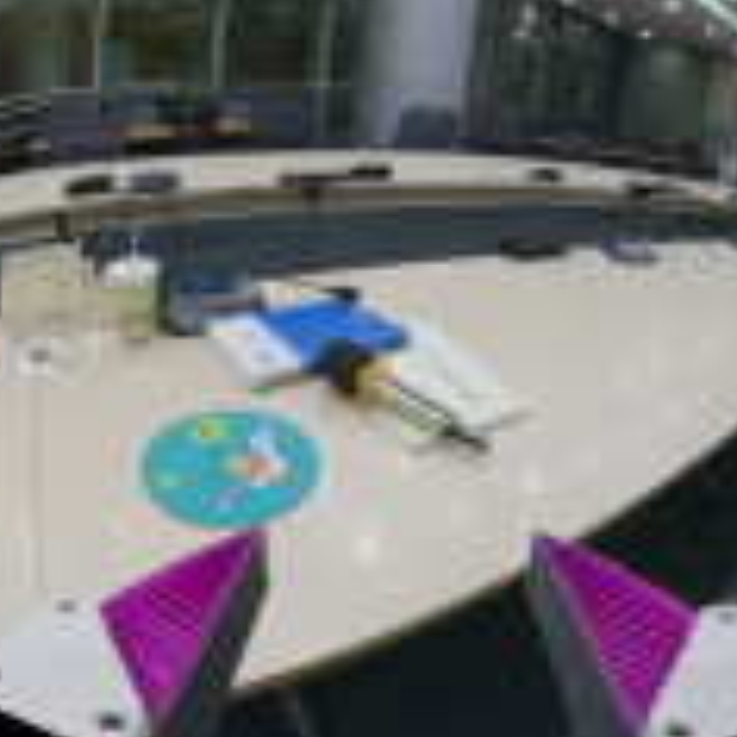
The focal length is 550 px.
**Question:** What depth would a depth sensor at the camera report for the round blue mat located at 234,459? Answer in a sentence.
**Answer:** The round blue mat located at 234,459 appears at a camera distance of 659 millimetres.

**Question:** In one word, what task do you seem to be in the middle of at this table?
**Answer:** Tidying

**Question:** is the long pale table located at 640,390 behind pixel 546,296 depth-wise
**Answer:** Nope.

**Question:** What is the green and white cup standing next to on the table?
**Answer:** A grey pouch-like object

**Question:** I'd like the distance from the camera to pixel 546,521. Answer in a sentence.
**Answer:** Relative to the camera, pixel 546,521 sits at a depth of 603 millimetres.

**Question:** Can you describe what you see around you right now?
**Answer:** I'm in a large meeting room with curved pale tables, dark chairs and a thick column by the windows. On the table in front of me are a round teal mat with a cartoon picture, a blue and white book or box, some pale paper or booklets with a dark-ended object on top, and a cup. My two gripper fingers, with ridged purple pads, are at the bottom of the view.

